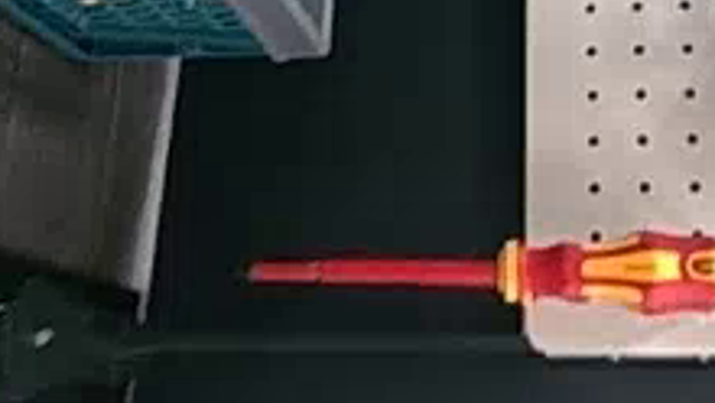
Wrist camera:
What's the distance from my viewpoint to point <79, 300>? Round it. 45 centimeters
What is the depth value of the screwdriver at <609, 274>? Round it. 28 centimeters
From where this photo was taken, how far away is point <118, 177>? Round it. 50 centimeters
